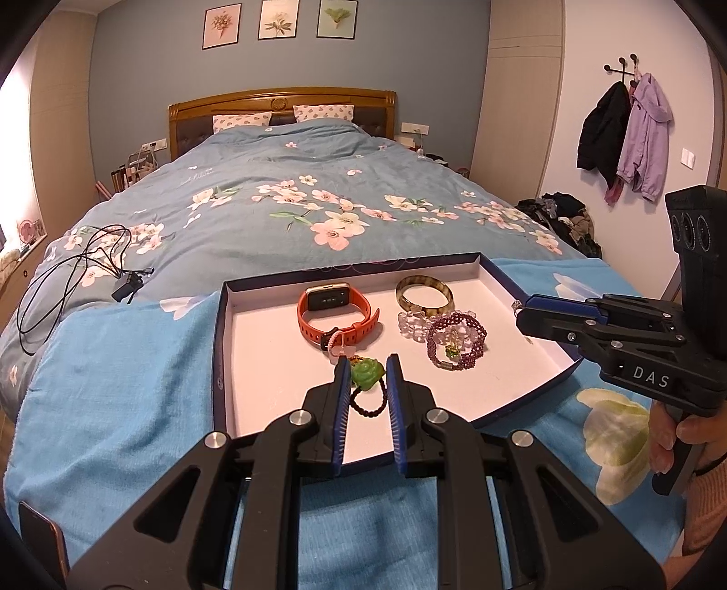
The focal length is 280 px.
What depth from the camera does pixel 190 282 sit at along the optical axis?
0.378 metres

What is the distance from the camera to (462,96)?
6.401 ft

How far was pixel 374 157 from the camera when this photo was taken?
1324 mm

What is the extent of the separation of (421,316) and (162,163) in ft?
8.108

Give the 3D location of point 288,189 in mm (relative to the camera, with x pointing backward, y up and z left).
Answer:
(-697, 277, 211)

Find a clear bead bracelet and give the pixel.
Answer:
(411,320)

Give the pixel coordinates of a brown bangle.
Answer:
(425,292)

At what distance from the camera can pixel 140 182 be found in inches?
36.38

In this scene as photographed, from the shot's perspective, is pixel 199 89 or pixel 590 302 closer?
pixel 590 302

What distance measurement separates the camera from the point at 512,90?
1598mm

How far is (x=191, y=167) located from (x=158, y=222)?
61.8cm

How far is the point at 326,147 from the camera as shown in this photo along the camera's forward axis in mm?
1438

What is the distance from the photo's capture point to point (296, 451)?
0.068m

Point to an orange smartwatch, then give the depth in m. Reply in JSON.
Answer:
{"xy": [336, 311], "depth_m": 0.266}

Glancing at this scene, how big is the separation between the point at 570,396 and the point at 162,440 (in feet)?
1.112

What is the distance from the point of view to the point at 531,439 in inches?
2.48

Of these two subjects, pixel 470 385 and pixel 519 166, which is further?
pixel 519 166

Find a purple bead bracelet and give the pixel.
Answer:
[456,341]

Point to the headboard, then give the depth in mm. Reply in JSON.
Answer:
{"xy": [282, 105], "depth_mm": 1657}

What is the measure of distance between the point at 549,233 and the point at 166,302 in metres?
0.995

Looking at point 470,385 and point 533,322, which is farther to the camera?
point 470,385

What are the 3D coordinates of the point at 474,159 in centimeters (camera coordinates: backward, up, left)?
(-234.4, 127.8, -103.8)

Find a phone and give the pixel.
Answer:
(41, 540)
